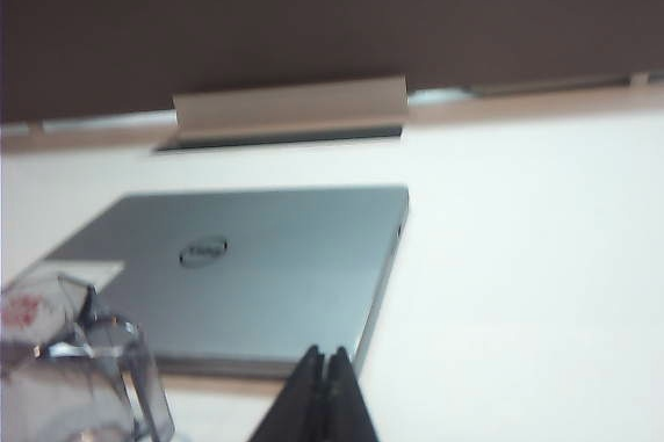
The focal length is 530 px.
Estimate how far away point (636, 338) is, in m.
0.328
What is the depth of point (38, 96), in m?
0.910
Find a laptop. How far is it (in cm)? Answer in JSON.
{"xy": [280, 270], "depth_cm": 41.1}
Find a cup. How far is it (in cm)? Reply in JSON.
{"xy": [70, 375], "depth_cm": 24.0}
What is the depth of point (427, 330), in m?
0.359
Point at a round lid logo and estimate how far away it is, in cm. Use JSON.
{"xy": [203, 253], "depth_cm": 45.0}
